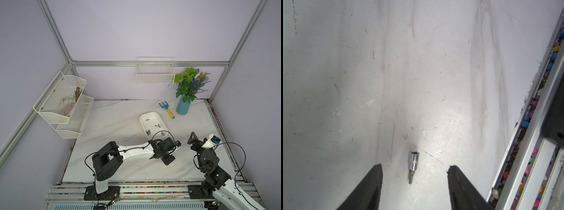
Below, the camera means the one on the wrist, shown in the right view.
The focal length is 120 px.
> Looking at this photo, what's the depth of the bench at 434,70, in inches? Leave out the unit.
6.2
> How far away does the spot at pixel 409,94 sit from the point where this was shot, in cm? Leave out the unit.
15.2
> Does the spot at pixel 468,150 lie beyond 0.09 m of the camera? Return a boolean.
true
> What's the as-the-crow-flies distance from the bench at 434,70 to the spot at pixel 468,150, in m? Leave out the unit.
0.106
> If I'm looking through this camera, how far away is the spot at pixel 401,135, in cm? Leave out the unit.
14.8
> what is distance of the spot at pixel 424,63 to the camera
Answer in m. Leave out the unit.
0.156
